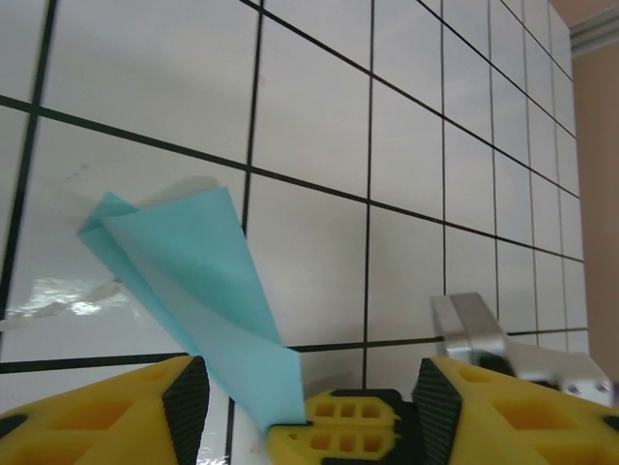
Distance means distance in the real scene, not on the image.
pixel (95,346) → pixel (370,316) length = 17.2 centimetres
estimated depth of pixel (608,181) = 61.5 centimetres
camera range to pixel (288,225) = 22.9 centimetres
